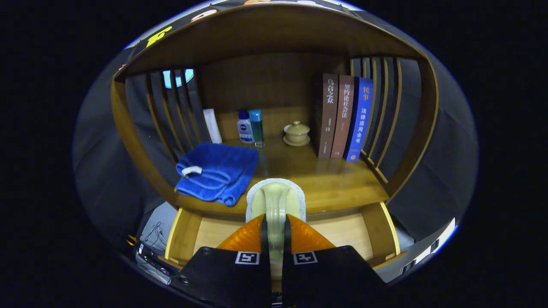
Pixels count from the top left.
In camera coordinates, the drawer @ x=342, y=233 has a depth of 0.30 m.
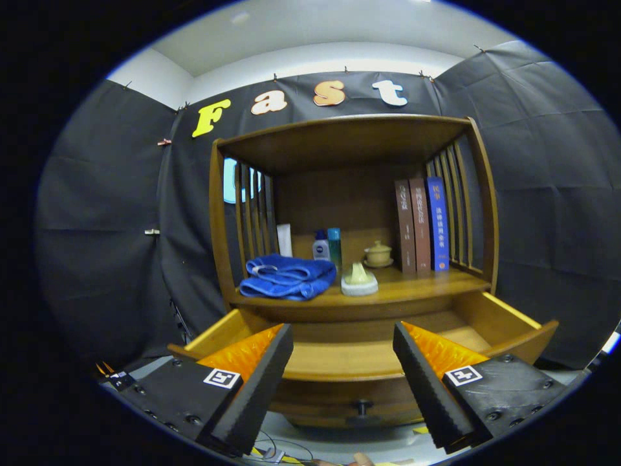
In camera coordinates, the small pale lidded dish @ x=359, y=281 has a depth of 0.39 m.
